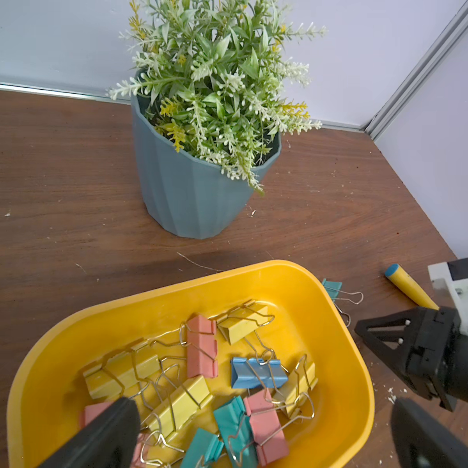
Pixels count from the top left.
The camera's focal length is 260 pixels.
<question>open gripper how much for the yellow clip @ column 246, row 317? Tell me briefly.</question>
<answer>Width-wise, the yellow clip @ column 246, row 317 comes in at 2.9cm.</answer>
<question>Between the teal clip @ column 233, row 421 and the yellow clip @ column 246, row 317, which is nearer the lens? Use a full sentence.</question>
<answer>From the camera's viewpoint, the closer of the yellow clip @ column 246, row 317 and the teal clip @ column 233, row 421 is the teal clip.</answer>
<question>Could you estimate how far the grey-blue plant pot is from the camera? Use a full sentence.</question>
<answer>The camera is separated from the grey-blue plant pot by 23.9cm.</answer>
